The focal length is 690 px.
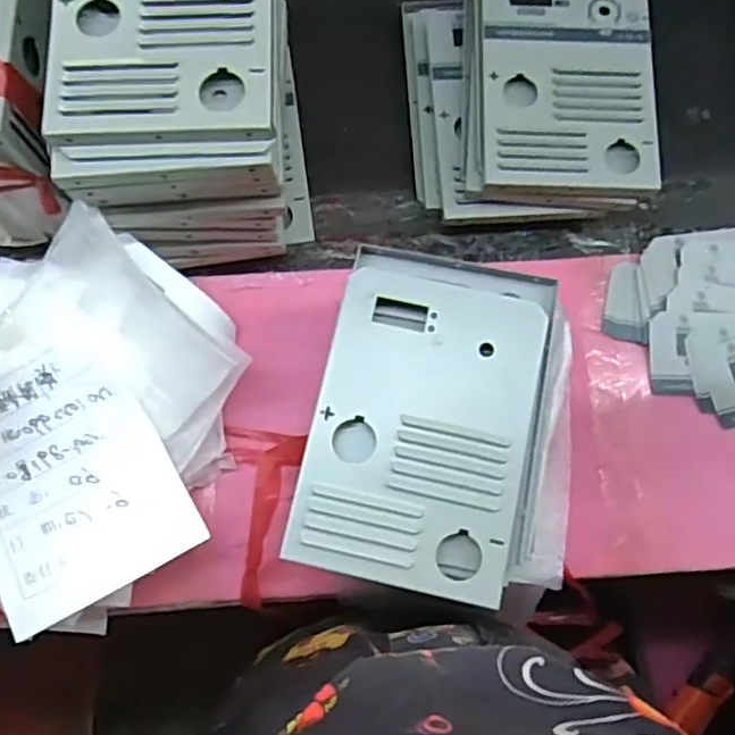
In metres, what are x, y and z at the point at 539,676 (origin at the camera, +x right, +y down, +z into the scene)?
(0.082, 0.148, 0.335)

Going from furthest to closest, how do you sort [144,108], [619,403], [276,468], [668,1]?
[668,1] > [619,403] > [276,468] > [144,108]

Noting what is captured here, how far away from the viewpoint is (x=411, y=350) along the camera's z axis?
19.66 inches

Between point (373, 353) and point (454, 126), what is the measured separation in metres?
0.268

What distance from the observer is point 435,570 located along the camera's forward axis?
1.514 feet

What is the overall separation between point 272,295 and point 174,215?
122 mm

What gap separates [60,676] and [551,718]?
0.911m

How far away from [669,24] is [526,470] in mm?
538

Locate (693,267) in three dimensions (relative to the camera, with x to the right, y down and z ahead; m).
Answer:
(0.296, -0.091, 0.630)

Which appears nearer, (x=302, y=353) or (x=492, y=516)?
(x=492, y=516)

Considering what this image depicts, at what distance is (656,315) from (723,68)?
29.0 centimetres

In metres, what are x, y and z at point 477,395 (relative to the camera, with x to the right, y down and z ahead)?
(0.078, 0.020, 0.493)

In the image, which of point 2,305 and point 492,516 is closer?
point 492,516

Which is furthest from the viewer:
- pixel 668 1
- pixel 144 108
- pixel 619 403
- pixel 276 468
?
pixel 668 1

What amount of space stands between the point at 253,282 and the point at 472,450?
10.64 inches

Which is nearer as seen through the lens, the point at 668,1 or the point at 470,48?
the point at 470,48

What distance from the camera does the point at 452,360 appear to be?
498mm

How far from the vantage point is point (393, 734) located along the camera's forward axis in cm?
26.9

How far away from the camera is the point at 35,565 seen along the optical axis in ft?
1.651

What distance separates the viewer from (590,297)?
0.635m

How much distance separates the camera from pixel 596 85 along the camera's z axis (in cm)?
61.3

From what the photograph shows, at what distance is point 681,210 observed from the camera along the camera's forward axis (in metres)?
0.675

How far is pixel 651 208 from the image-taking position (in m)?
0.670
